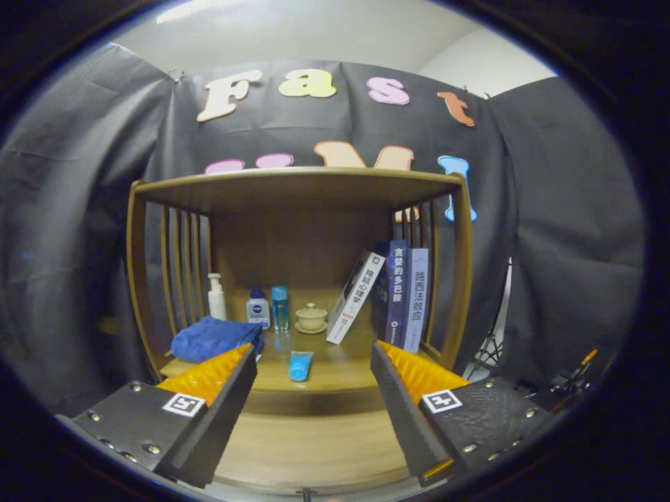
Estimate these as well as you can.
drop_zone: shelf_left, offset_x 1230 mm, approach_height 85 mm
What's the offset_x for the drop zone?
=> 1230 mm
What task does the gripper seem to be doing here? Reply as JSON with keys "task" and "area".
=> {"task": "picking up or tidying items", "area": "wooden shelf"}
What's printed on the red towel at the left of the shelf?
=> The towel on the left is blue, not red, and I can't see any print on it.
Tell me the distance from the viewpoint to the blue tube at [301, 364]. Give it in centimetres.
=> 34.9 cm.
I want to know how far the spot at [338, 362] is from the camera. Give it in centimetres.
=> I'd estimate 40.1 cm.
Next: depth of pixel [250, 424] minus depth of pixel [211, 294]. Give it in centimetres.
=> Something like -21.7 cm.
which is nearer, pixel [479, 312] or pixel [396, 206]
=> Pixel [396, 206] is nearer the lens.
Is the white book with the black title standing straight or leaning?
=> It's leaning over to the right.
